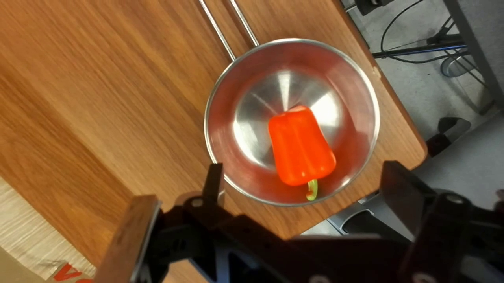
- the red-orange pepper at (301, 147) grip opening: 0.045 metres.
- the red-orange pepper at (301, 147) depth: 0.221 metres.
- estimated depth of the silver pan at (223, 129): 0.251 metres.
- measured distance the silver pan at (223, 129) to the red-orange pepper at (301, 147): 0.071 metres.
- the red-orange pepper at (301, 147) length estimate: 0.069 metres.
